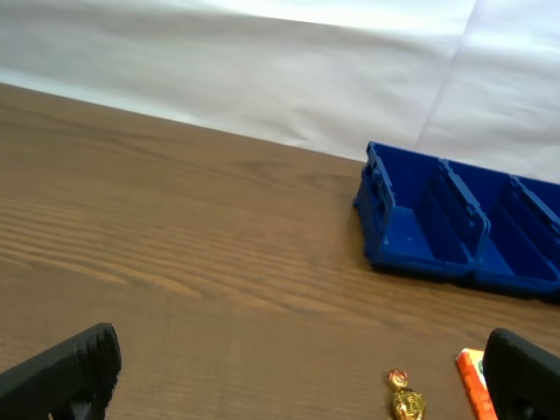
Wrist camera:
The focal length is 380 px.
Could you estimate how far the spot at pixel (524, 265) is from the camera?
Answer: ~16.4 inches
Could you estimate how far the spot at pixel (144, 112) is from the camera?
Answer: ~23.8 inches
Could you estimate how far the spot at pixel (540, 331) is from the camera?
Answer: ~14.2 inches
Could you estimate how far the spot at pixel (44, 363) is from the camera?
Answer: ~3.1 inches
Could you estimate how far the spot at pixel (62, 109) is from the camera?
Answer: ~22.0 inches
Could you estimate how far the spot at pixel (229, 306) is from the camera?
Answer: ~12.4 inches
